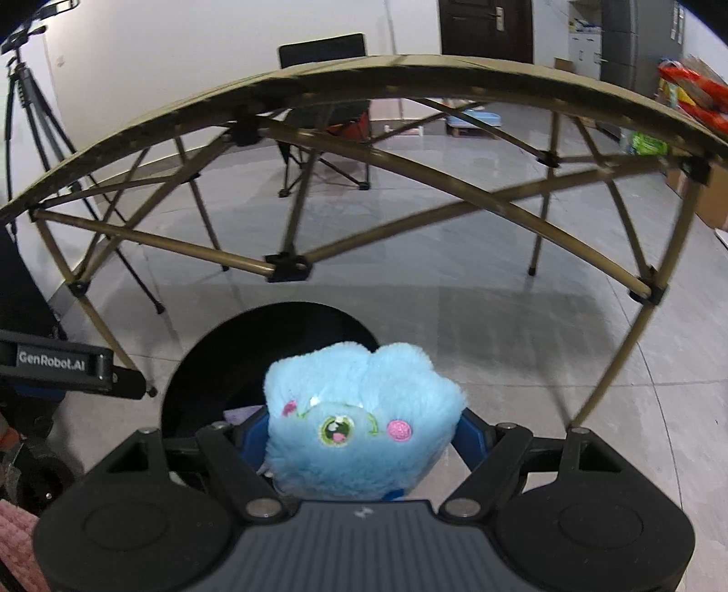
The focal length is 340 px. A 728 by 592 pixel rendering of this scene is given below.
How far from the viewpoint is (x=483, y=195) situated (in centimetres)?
24.0

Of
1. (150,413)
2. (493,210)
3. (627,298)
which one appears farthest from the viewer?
(627,298)

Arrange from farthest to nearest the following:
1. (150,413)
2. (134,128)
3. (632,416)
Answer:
(150,413) → (632,416) → (134,128)

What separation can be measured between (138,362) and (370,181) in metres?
1.002

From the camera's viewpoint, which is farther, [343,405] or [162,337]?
[162,337]

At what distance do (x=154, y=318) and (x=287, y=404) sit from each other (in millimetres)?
872

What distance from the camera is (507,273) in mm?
771

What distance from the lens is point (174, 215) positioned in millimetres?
1273

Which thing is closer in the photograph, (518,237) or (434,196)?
(518,237)

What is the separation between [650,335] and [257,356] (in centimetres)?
82.9

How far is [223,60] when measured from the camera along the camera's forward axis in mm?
1363

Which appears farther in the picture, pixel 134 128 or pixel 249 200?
pixel 249 200

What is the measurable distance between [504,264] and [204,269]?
0.839 meters

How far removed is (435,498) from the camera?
445 millimetres

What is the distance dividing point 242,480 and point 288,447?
42 millimetres

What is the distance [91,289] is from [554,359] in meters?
1.479

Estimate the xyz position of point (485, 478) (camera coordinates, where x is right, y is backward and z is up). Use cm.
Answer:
(2.7, -6.7, -3.3)

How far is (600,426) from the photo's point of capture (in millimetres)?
478

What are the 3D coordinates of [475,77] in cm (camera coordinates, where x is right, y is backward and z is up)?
(5.7, -13.3, 13.1)

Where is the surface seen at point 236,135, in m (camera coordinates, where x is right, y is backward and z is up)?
(-0.104, -0.226, 0.156)

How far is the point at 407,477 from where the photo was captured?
10.6cm

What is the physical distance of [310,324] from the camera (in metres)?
0.366

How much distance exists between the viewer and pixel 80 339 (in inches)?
30.71
